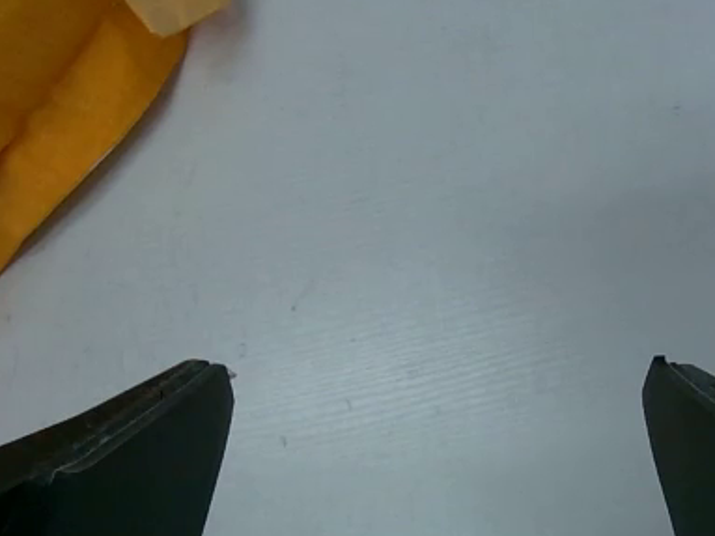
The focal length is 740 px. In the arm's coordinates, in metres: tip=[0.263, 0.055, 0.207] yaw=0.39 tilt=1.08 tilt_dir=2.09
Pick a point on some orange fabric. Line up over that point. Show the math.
Orange fabric: pixel (2, 58)
Spot straight below the gripper: (525, 406)
Offset right in the picture ≈ -0.237 m
Offset up in the picture ≈ 0.160 m
Picture right, in the arm's axes = (cos(yaw), sin(yaw)) = (cos(0.39), sin(0.39)) = (0.925, 0.380)
Picture up, in the arm's axes = (-sin(yaw), cos(yaw)) = (-0.380, 0.925)
Move = offset right * picture right + offset up * picture up = -0.237 * (0.925, 0.380) + 0.160 * (-0.380, 0.925) = (-0.280, 0.058) m
New position = tip + move = (0.263, 0.055) + (-0.280, 0.058) = (-0.017, 0.113) m
Distance to move = sqrt((-0.280)^2 + 0.058^2) = 0.286 m
Lined up before moving (within 0.02 m)? 0.286 >= 0.02, so no
